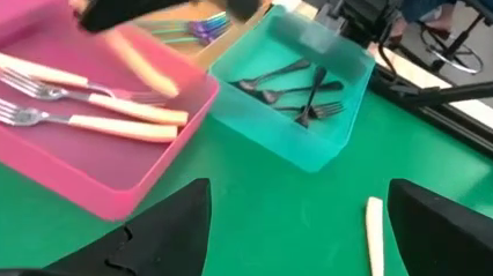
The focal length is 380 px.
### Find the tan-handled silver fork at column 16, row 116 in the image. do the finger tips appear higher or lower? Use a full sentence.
In the image, the finger tips appear lower than the tan-handled silver fork at column 16, row 116.

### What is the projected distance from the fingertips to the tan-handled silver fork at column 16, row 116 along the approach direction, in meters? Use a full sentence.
The axial distance from the jaws to the tan-handled silver fork at column 16, row 116 is 0.259m.

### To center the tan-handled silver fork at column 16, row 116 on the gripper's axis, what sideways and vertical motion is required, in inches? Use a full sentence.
The in-plane displacement from the gripper axis to the tan-handled silver fork at column 16, row 116 amounts to 10.3in to the left and 2.3in down.

